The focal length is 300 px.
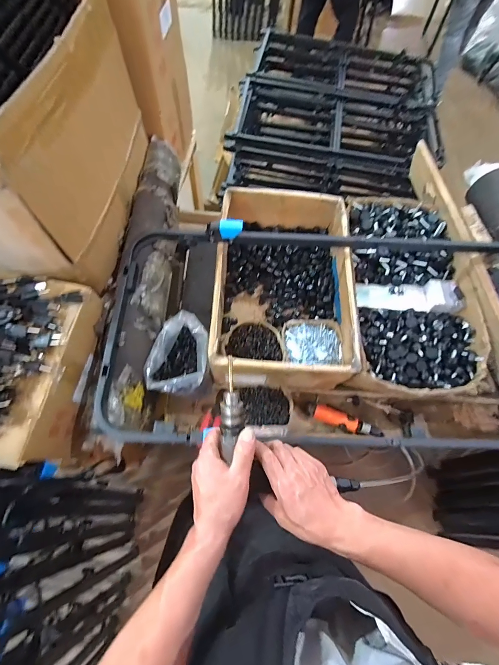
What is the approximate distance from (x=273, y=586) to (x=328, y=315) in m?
0.632

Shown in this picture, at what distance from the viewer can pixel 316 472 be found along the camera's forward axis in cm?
42.9

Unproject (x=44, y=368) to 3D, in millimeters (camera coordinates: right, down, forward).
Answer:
(-371, 66, 542)

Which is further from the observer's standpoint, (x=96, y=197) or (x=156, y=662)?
(x=96, y=197)

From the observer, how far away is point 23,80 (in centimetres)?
44.7

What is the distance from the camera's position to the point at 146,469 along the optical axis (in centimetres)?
131.4

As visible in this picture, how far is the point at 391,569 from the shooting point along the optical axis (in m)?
0.363

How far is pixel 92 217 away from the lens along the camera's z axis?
64.1cm

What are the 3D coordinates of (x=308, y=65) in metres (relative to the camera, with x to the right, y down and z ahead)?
(0.431, -1.958, 2.194)

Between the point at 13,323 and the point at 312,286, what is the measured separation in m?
0.717

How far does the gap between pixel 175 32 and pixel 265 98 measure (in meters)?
1.062

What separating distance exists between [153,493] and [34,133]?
1343 mm

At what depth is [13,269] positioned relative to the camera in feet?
1.974

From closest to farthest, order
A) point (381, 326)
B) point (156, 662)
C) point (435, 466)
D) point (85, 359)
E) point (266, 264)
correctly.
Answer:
point (156, 662) < point (85, 359) < point (381, 326) < point (266, 264) < point (435, 466)

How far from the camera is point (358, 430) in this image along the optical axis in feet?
2.589

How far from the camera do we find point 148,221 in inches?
30.63

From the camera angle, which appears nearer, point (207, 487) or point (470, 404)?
point (207, 487)

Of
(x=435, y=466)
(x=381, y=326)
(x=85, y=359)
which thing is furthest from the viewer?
(x=435, y=466)

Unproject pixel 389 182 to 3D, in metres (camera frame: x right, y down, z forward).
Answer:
(0.855, -0.912, 1.825)

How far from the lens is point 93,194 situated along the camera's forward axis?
0.631 metres

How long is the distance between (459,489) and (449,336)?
3.085ft

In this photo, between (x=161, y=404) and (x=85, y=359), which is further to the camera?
(x=161, y=404)

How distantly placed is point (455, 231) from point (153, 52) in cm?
93.5
